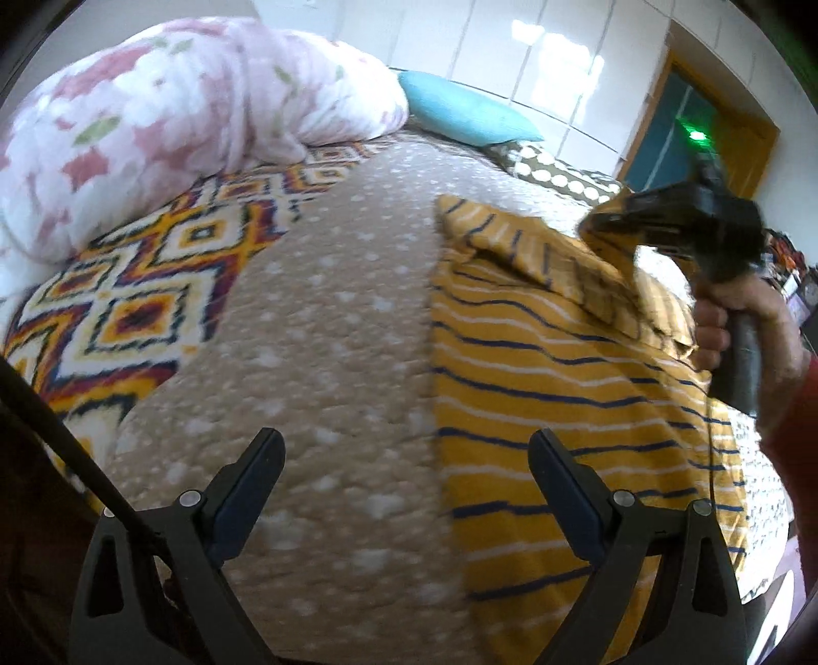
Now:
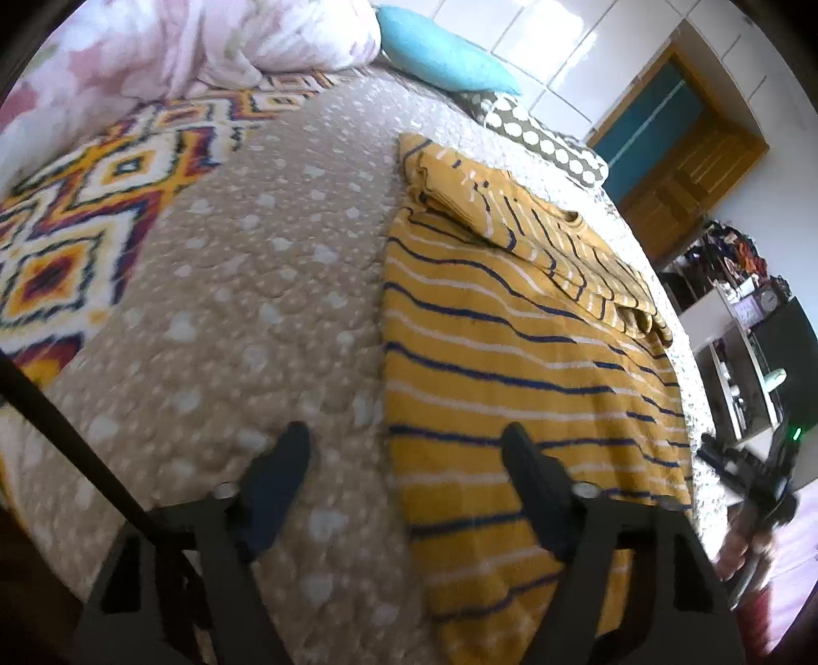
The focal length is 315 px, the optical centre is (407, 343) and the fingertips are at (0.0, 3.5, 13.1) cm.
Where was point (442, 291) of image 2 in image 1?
[483, 327]
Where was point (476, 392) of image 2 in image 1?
[515, 407]
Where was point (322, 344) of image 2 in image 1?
[382, 371]
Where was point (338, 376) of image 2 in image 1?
[396, 395]
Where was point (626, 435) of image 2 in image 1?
[664, 439]
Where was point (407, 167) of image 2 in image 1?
[447, 225]
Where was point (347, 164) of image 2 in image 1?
[393, 228]
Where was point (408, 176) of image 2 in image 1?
[449, 233]
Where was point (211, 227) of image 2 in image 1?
[284, 285]
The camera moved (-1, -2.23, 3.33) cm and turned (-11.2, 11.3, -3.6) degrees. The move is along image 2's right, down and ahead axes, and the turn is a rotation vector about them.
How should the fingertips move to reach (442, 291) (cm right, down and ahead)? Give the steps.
In image 1: (483, 327)
Lens distortion: small
With the camera's turn undone = (483, 327) rotated by (11.2, -11.3, 3.6) degrees = (423, 268)
Shift in y = 268 - 291 = -23 px
Pixels from centre = 268 - 343 = -75 px
Depth = (focal length * move down - pixels from centre * move ahead) / shift = (315 * (-2.23) - (-75) * 3.33) / (-23) = (-702.45 - (-249.75)) / (-23) = -452.7 / (-23) = 19.7 cm
Right of the camera = (x - centre x) * depth / focal length = (442 - 407) * 19.7 / 315 = 2.2 cm
Down from the camera = (y - centre y) * depth / focal length = (291 - 343) * 19.7 / 315 = -3.3 cm
Offset = (right, down, depth) - fingertips = (2.2, -3.3, 19.7) - (0.0, 3.5, 13.1) = (2.2, -6.8, 6.6) cm
Would the fingertips close on that exact spot? no
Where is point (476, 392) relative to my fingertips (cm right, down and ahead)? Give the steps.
In image 1: (515, 407)
Lens distortion: small
With the camera's turn undone = (515, 407) rotated by (11.2, -11.3, 3.6) degrees = (446, 347)
Shift in y = 347 - 392 = -45 px
Pixels from centre = 347 - 343 = 4 px
Depth = (focal length * move down - pixels from centre * move ahead) / shift = (315 * (-2.23) - 4 * 3.33) / (-45) = (-702.45 - 13.32) / (-45) = -715.77 / (-45) = 15.9 cm
Right of the camera = (x - centre x) * depth / focal length = (476 - 407) * 15.9 / 315 = 3.5 cm
Down from the camera = (y - centre y) * depth / focal length = (392 - 343) * 15.9 / 315 = 2.5 cm
Offset = (right, down, depth) - fingertips = (3.5, 2.5, 15.9) - (0.0, 3.5, 13.1) = (3.5, -1.0, 2.8) cm
Would the fingertips close on that exact spot? no
